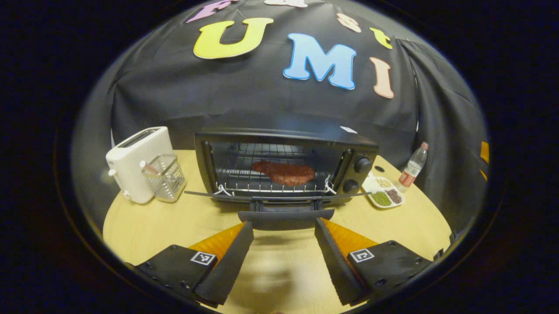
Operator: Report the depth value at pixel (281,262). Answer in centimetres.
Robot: 19.6 cm
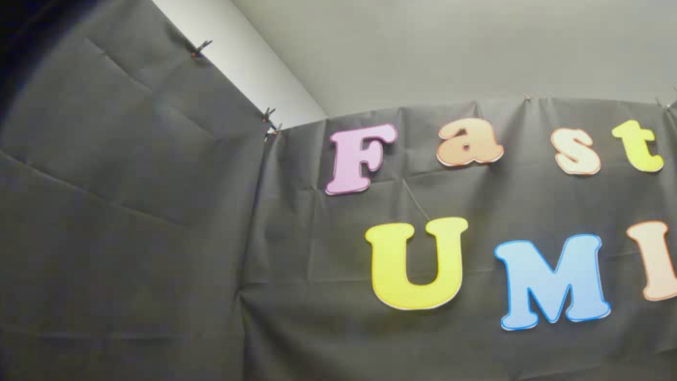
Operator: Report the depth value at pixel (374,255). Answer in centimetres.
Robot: 104.3 cm
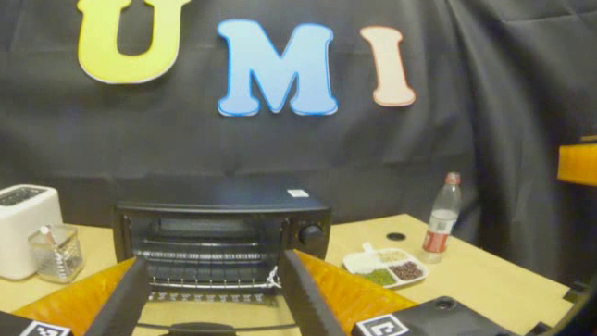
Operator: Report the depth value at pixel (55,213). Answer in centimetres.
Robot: 51.3 cm
